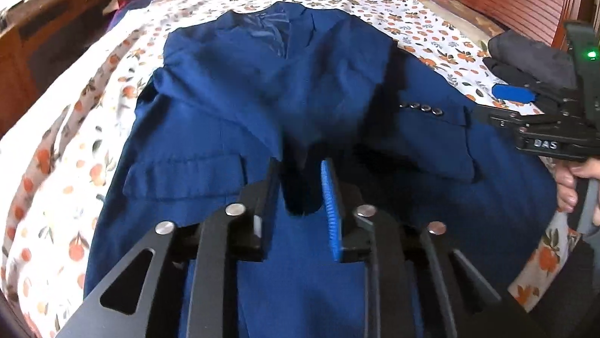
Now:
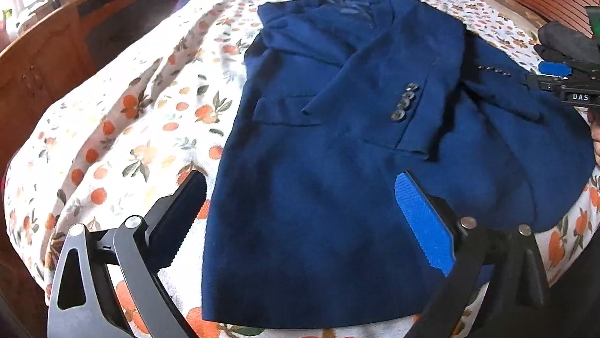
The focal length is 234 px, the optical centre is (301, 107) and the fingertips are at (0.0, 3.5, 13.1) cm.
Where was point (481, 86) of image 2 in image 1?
[392, 142]
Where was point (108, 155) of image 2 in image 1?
[29, 214]
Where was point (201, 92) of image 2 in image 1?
[96, 148]
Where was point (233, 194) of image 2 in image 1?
[98, 277]
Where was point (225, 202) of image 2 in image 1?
[93, 283]
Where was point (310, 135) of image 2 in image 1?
[171, 213]
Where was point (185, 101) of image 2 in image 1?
[83, 158]
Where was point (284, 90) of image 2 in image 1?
[159, 152]
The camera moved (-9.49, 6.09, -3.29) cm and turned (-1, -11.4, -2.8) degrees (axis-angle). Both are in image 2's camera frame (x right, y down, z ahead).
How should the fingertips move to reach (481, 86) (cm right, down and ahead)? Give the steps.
In image 1: (392, 142)
Lens distortion: too large to triangulate
Estimated depth ≈ 21.2 cm
Right of the camera ≈ 21.0 cm
Down from the camera ≈ -2.4 cm
From the fingertips = (right, down, depth) - fingertips = (21.0, -2.4, 21.2) - (0.0, 3.5, 13.1) = (21.0, -5.9, 8.1) cm
Between the fingers? no
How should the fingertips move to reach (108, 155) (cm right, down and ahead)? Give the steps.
In image 1: (29, 214)
Lens distortion: too large to triangulate
Estimated depth ≈ 20.8 cm
Right of the camera ≈ -23.6 cm
Down from the camera ≈ 6.0 cm
From the fingertips = (right, down, depth) - fingertips = (-23.6, 6.0, 20.8) - (0.0, 3.5, 13.1) = (-23.6, 2.5, 7.7) cm
Between the fingers? no
